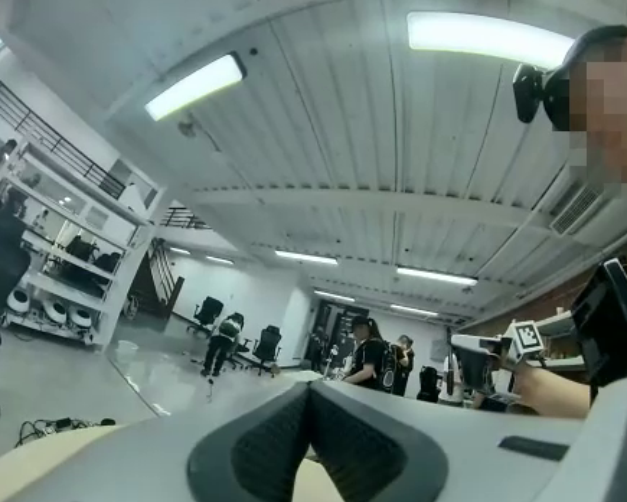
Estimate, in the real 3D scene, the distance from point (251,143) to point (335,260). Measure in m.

2.191 m

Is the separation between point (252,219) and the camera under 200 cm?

no

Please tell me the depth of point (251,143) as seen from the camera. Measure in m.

2.258 m

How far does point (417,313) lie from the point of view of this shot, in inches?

185.4 in

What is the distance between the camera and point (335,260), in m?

3.627 m

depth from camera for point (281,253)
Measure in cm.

397.5 cm

